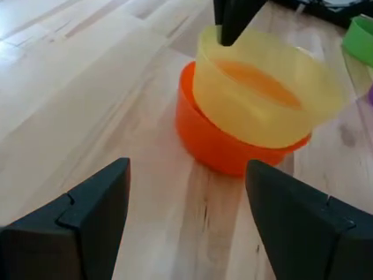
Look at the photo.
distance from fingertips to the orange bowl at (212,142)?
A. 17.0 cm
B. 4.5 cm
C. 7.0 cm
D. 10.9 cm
D

